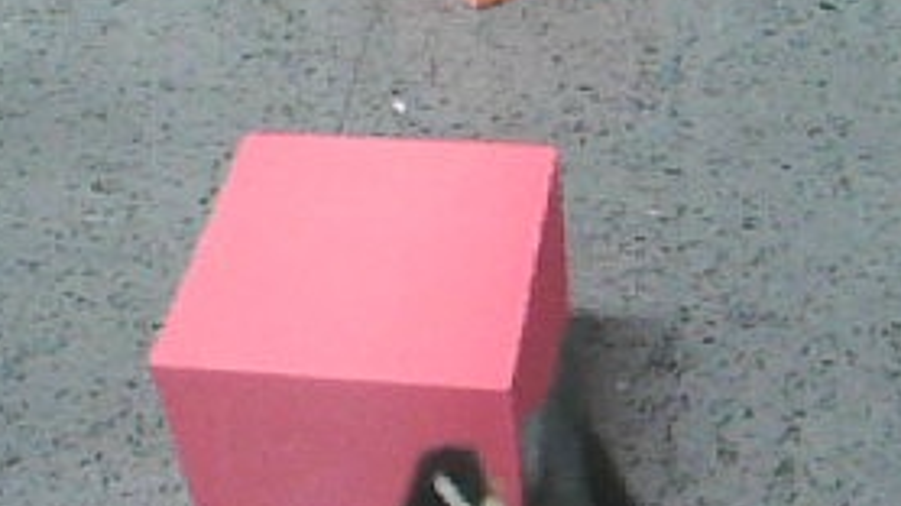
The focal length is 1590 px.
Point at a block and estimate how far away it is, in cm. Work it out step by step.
Location: (371, 309)
Endpoints: (154, 353), (552, 367)
Span in the image = √((552 - 154)² + (367 - 353)²) = 398 px
True span ≈ 7.0 cm
Distance = focal length × true span / span in the image = 1590 × 7.0 / 398 = 28.0 cm
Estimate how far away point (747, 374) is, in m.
0.332
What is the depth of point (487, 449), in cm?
26.6
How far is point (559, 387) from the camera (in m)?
0.303
